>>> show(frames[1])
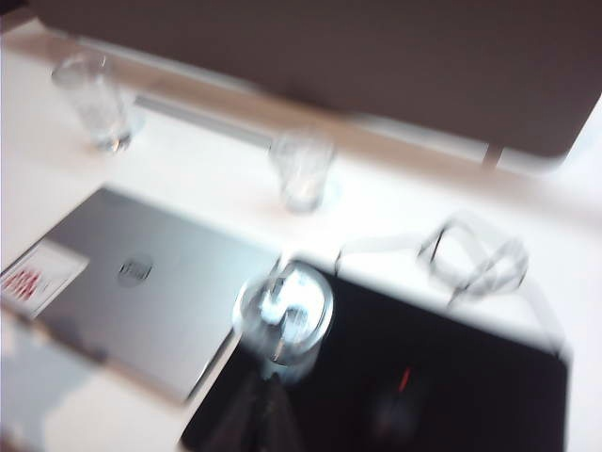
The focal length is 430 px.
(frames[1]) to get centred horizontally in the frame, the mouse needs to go left.
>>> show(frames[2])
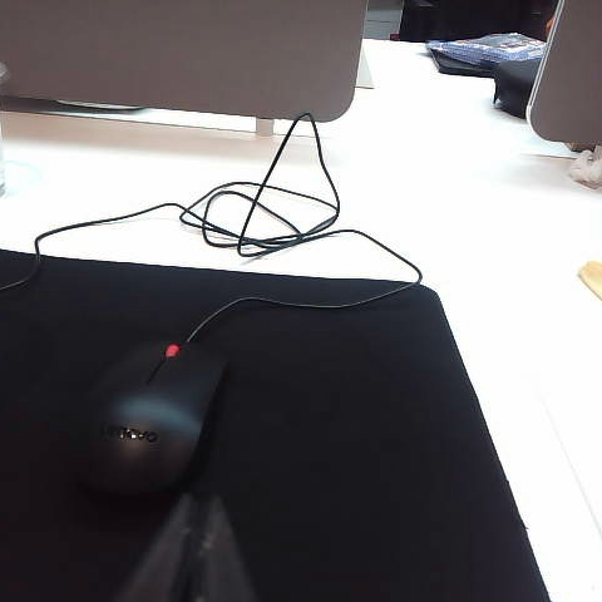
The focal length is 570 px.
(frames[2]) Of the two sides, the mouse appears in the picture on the left.
